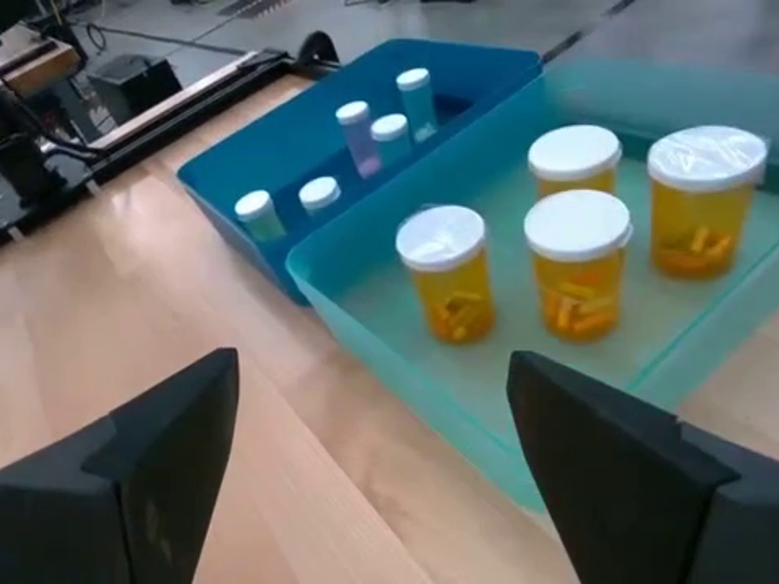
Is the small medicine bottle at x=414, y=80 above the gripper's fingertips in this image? Yes.
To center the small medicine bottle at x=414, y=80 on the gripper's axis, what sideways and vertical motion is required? 6.3cm to the right and 6.6cm up should do it.
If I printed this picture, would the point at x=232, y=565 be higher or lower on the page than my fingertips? In the picture, the point at x=232, y=565 appears lower than the fingertips.
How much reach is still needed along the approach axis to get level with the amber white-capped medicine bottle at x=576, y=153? Approximately 19.1cm.
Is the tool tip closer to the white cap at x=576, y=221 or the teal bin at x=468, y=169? It's the white cap.
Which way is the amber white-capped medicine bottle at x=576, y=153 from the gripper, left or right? Right, no doubt.
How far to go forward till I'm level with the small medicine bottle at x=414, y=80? 36.9cm or so.
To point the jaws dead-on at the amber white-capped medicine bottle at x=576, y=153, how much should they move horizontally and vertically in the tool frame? The alignment correction needed for the amber white-capped medicine bottle at x=576, y=153 in the end effector's frame is 12.4cm to the right and 2.6cm up.
